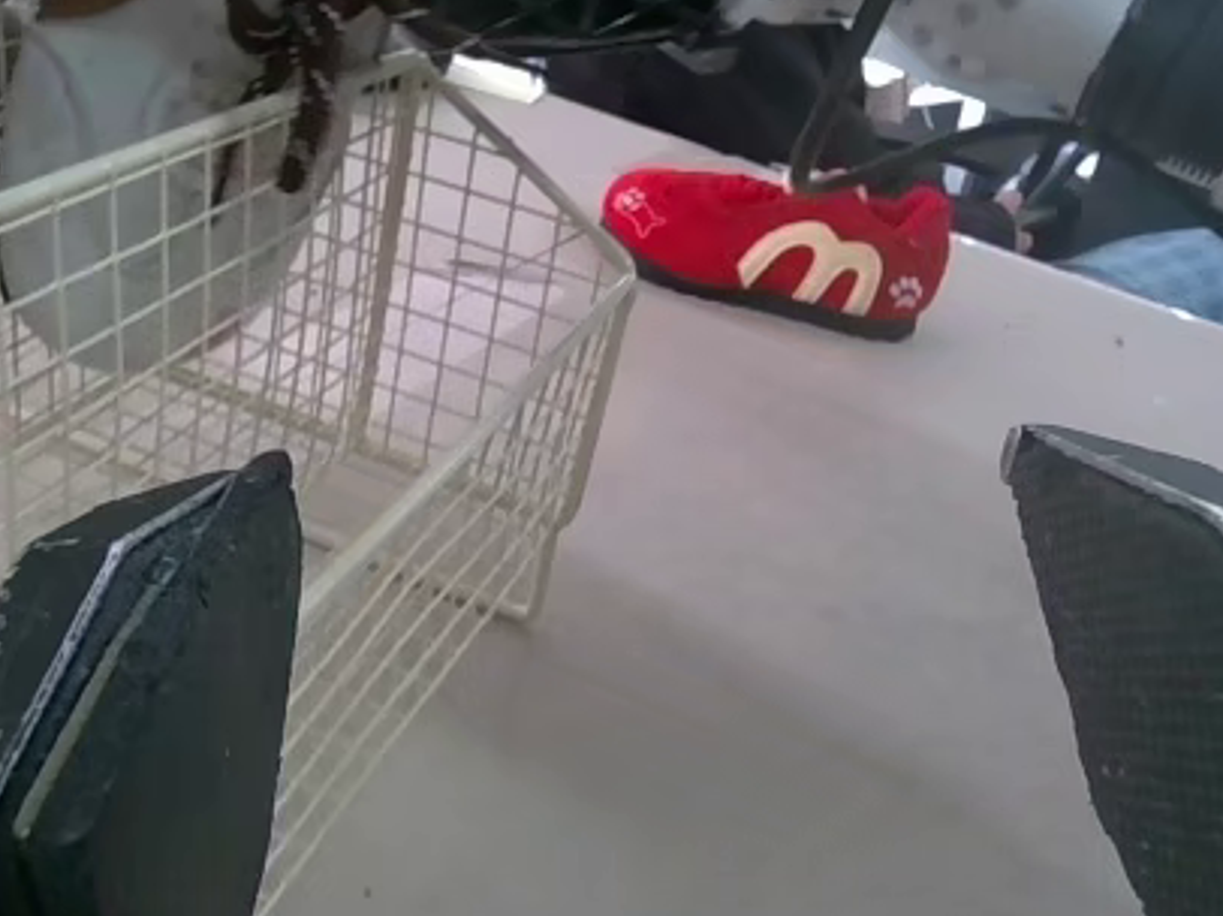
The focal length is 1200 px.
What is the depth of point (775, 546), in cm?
37.3
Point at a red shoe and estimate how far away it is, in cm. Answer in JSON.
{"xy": [844, 263], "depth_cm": 53.8}
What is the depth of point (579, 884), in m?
0.25
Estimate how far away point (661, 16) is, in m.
0.27
